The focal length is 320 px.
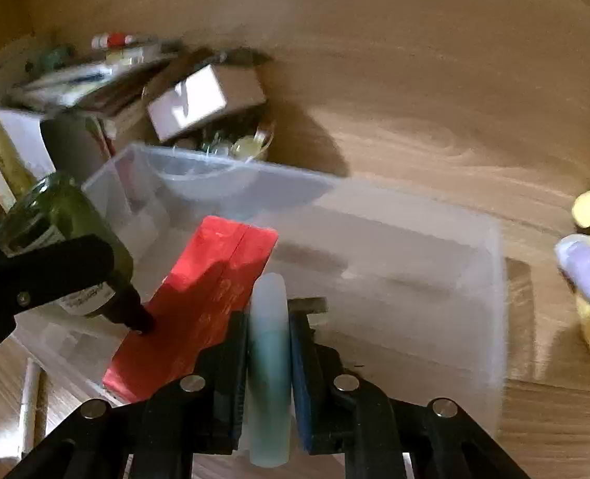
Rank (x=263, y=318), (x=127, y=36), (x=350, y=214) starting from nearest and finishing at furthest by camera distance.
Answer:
(x=263, y=318) → (x=350, y=214) → (x=127, y=36)

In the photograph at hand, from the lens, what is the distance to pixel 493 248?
14.3 centimetres

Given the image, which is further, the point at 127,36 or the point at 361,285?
the point at 127,36

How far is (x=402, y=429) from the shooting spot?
0.07 metres

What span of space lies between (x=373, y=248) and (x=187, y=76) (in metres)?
0.18

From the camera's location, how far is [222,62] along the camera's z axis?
210 mm

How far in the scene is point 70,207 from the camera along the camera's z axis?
0.310 ft

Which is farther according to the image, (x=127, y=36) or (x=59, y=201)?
(x=127, y=36)

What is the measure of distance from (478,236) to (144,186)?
24.2 cm

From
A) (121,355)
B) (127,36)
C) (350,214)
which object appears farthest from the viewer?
(127,36)

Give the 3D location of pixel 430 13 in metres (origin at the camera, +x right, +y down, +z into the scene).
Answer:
(0.100, -0.159, 0.171)

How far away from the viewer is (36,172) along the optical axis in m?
0.23

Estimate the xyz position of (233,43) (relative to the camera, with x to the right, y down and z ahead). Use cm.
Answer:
(-5.0, -17.2, 24.0)

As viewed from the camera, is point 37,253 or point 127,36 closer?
point 37,253

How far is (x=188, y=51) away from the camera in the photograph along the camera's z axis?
0.26 meters

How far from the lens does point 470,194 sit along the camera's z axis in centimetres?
26.0

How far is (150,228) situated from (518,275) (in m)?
0.31

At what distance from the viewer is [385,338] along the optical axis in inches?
7.52

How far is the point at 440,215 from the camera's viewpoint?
163mm

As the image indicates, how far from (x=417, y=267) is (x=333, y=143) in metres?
0.14

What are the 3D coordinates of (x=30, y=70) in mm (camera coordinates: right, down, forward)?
(-315, -213, 252)

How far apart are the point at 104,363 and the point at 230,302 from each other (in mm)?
105

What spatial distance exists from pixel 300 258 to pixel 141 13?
0.28 m
